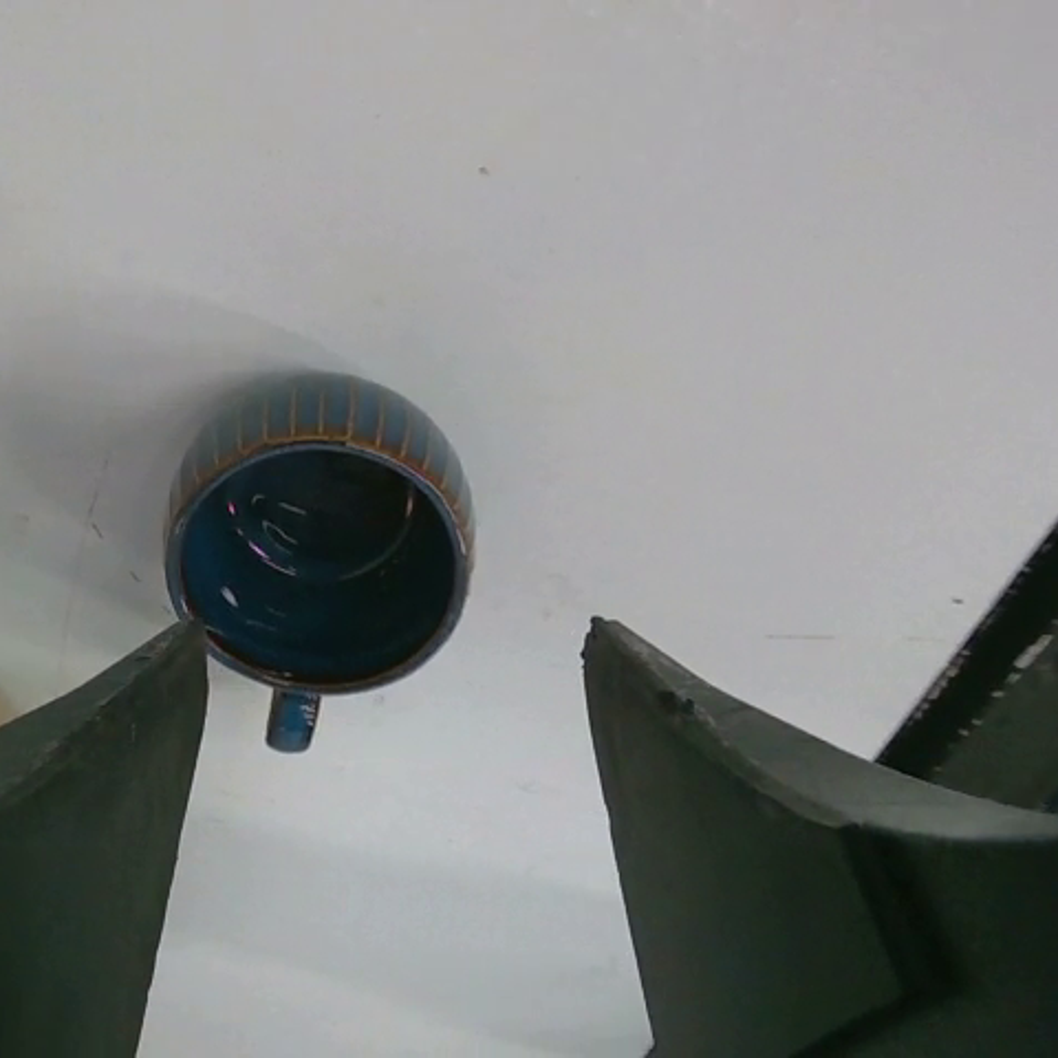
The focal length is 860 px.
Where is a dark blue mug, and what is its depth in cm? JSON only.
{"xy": [318, 534], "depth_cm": 27.8}
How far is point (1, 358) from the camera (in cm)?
25.3
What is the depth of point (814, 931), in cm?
6.7
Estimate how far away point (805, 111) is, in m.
0.24
